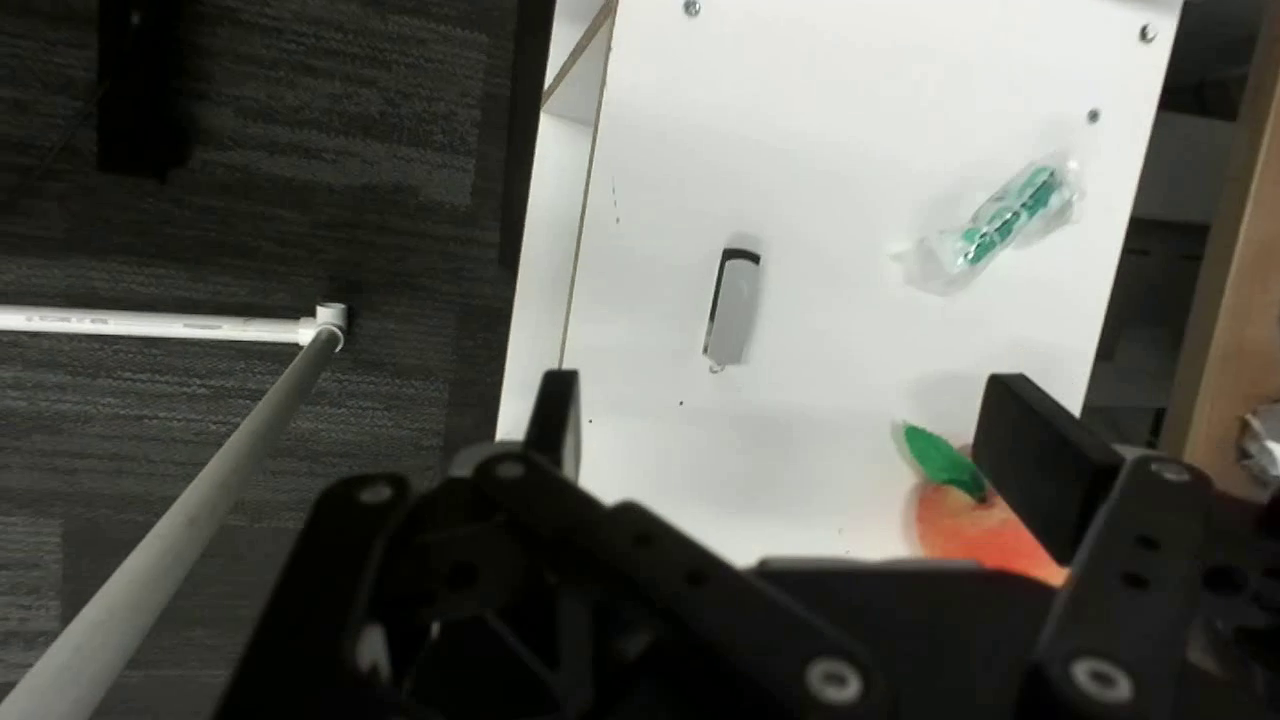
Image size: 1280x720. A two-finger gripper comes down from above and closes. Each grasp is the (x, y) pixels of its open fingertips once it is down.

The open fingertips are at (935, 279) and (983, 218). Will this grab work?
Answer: No

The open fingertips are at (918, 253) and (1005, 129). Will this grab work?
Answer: No

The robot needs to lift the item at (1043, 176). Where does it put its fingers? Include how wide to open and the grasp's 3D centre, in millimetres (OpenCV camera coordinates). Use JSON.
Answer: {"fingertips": [[985, 292], [999, 136]], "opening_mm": 77, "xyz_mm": [176, -75, 370]}

